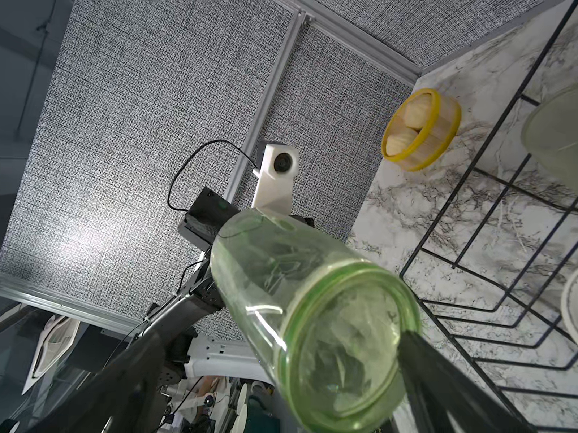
The 3D distance between the spot at pixel (520, 343) and the spot at pixel (467, 121) comes to 14.7 inches.
The distance from the camera to the spot at pixel (201, 279) is 14.6 inches.
Measured from the camera, the spot at pixel (467, 121) is 19.0 inches away.
The image puts the spot at pixel (493, 297) at a depth of 13.3 inches.
From the viewpoint of this photo, the spot at pixel (544, 208) is 12.6 inches away.
